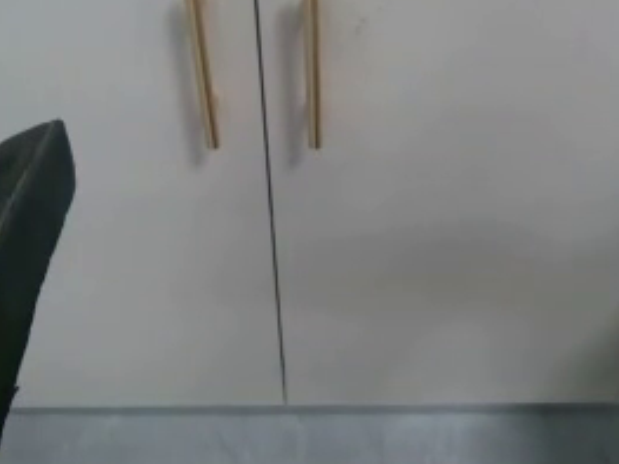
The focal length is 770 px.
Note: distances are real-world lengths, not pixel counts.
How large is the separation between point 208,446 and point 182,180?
49.9 centimetres

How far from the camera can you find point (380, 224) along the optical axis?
73.0 centimetres

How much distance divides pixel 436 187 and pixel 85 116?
31.1 cm

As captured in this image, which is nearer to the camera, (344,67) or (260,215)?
(344,67)

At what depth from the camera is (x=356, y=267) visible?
0.776 meters

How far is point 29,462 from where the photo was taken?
1036 mm

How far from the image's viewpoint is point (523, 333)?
2.880ft

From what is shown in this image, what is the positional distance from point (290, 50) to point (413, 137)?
0.450 ft

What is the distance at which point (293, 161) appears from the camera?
0.661 meters

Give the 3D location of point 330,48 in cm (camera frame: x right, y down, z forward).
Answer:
(1.6, -13.9, 57.1)

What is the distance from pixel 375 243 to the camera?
0.751m

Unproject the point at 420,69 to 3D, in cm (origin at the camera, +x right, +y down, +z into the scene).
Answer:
(8.6, -12.7, 58.9)

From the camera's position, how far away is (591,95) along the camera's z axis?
616mm

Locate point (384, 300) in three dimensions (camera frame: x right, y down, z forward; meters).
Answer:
(0.079, 0.071, 0.820)

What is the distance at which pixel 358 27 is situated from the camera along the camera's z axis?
558 millimetres

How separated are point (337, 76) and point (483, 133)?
0.140m

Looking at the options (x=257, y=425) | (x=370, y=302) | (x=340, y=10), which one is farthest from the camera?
(x=257, y=425)

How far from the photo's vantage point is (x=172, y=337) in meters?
0.861

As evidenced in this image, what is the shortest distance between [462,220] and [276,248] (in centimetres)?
18.0

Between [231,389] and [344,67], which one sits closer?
[344,67]

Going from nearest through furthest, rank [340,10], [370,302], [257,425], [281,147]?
[340,10], [281,147], [370,302], [257,425]

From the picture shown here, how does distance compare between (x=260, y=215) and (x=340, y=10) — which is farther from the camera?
(x=260, y=215)

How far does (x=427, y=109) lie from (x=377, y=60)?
0.219ft
